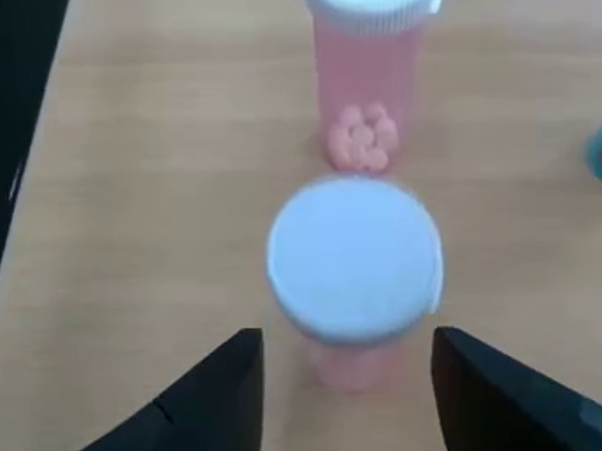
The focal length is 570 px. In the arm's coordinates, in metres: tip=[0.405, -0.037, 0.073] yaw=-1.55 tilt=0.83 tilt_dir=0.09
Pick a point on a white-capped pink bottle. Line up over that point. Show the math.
White-capped pink bottle: pixel (353, 300)
Spot straight below the gripper: (361, 358)
Error right in the image ≈ -0.001 m
Error up in the image ≈ -0.001 m
Image right, in the arm's axes = (cos(yaw), sin(yaw)) = (cos(-1.55), sin(-1.55)) = (0.021, -1.000)
Image up, in the arm's axes = (-sin(yaw), cos(yaw)) = (1.000, 0.021)
Move = error right · image right + error up · image up = -0.001 · (0.021, -1.000) + (-0.001) · (1.000, 0.021) = (-0.001, 0.001) m
Target = tip + move = (0.405, -0.037) + (-0.001, 0.001) = (0.404, -0.036) m
Distance to move = √((-0.001)² + 0.001²) = 0.001 m
Already lined up (within 0.02 m)? 0.001 < 0.02, so yes
